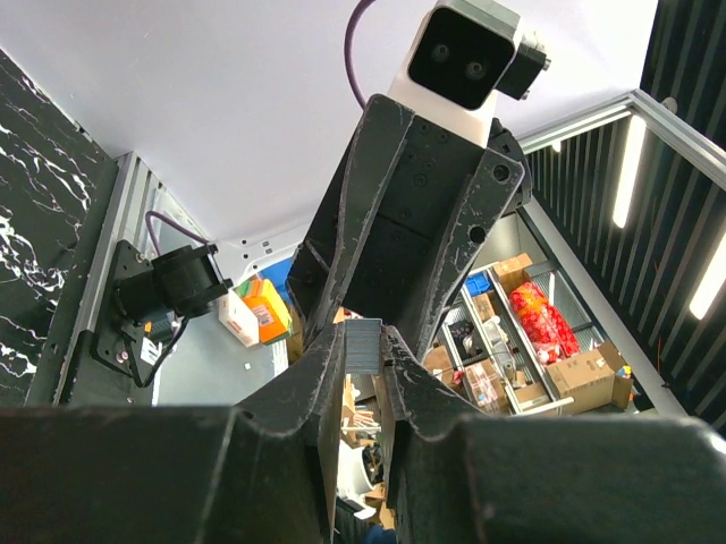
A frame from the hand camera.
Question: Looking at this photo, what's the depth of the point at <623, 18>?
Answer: 0.768 metres

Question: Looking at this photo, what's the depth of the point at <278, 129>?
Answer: 0.796 metres

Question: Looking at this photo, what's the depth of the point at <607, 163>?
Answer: 3.409 metres

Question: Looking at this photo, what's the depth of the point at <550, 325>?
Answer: 3.747 metres

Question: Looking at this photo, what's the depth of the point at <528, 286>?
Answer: 3.959 metres

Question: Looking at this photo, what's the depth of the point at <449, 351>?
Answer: 3.976 metres

